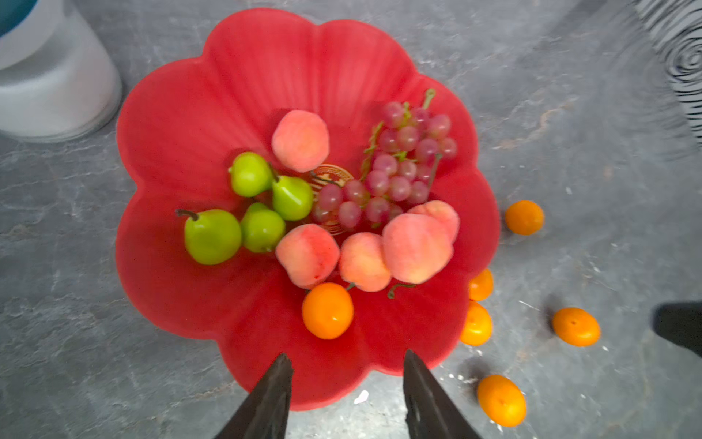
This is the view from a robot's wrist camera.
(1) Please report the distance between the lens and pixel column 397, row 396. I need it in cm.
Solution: 19.2
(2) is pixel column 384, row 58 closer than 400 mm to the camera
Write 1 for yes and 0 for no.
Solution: 1
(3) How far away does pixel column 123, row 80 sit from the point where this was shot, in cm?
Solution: 19.1
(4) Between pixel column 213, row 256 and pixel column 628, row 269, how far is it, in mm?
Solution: 443
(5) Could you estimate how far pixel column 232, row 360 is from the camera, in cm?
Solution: 12.7
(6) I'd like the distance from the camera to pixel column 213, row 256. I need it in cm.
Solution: 14.6
